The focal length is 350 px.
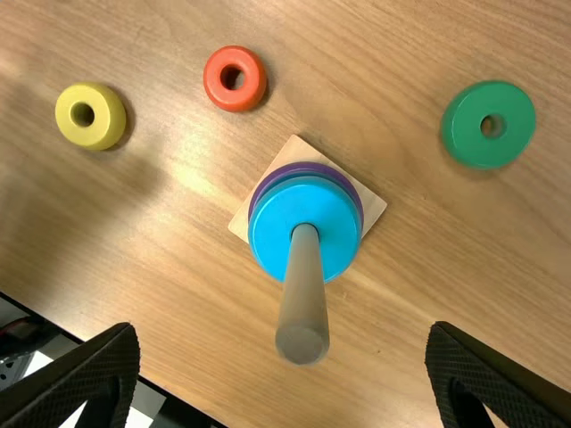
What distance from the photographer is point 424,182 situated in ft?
0.839

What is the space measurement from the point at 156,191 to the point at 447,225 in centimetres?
22.6

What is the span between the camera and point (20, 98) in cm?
26.7

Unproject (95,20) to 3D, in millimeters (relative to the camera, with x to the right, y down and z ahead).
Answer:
(-135, -143, 251)

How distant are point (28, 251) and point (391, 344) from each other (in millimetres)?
317

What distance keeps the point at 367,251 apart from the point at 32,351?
306mm

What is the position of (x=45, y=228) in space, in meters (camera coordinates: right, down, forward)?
(-0.196, 0.011, 0.288)

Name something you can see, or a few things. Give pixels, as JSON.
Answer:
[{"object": "purple ring", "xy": [359, 207]}, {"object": "dark green ring", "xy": [487, 125]}, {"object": "light blue ring", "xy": [268, 234]}, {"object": "upright peg", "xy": [304, 302]}]

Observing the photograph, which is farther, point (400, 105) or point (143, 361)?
point (143, 361)

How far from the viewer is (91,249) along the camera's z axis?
0.946 ft

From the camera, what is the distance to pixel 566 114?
0.782ft

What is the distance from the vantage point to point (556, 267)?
0.856 feet

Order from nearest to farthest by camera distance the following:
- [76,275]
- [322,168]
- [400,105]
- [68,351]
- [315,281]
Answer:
[68,351] → [315,281] → [322,168] → [400,105] → [76,275]

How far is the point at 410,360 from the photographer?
0.287 m

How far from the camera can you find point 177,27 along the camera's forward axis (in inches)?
9.73

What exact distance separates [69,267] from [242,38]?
234 mm

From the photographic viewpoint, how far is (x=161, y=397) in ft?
1.060

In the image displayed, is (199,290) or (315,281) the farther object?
(199,290)
